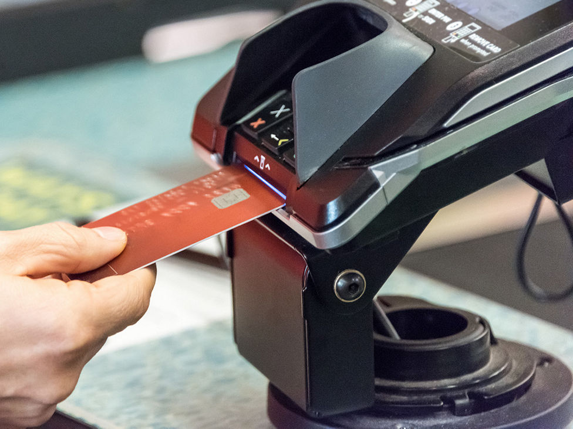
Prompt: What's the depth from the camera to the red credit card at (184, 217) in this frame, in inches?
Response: 14.6 inches.

